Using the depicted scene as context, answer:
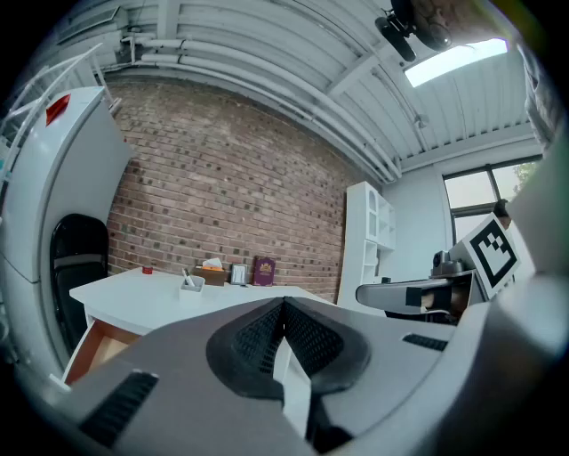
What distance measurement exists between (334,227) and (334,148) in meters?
1.135

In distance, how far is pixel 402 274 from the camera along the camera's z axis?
1511mm

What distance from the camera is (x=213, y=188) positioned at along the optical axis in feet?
2.998

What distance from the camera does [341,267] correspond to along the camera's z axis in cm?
147.7

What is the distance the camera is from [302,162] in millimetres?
1341

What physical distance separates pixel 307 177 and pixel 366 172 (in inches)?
57.15

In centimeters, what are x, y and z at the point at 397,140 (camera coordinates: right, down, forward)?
(181.5, -141.3, 153.3)

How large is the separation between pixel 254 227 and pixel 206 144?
2.595 ft

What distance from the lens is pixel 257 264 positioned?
968 millimetres

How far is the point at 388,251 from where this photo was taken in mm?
1789

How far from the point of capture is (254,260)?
101.5 centimetres

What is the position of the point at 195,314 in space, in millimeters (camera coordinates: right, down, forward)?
(-324, 314, 387)

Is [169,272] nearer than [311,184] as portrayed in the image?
Yes

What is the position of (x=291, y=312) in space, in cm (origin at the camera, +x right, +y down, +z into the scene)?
(0.6, 6.7, 9.7)

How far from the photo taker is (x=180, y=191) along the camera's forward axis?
79.5 cm

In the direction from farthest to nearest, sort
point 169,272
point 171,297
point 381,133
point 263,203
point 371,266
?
point 381,133 > point 371,266 > point 263,203 > point 169,272 > point 171,297

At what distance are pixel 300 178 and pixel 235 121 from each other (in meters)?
0.840

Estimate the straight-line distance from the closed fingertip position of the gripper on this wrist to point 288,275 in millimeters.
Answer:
1091

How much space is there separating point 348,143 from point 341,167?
0.363 m

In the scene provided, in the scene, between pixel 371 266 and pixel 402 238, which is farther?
pixel 402 238

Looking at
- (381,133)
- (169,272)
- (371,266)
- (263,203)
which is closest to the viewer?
(169,272)

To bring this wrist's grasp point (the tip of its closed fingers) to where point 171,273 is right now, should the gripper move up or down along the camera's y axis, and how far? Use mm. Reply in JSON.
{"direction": "down", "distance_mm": 251}

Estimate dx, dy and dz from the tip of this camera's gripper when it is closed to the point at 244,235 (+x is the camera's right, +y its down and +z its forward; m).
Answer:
(-0.307, 0.000, 0.889)

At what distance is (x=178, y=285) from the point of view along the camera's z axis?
59.0 centimetres

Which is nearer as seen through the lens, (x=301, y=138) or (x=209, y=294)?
(x=209, y=294)

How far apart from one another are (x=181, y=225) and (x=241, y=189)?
1.691 ft

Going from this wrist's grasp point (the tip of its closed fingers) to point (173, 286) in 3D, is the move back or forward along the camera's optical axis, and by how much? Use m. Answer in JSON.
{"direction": "forward", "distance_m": 0.446}
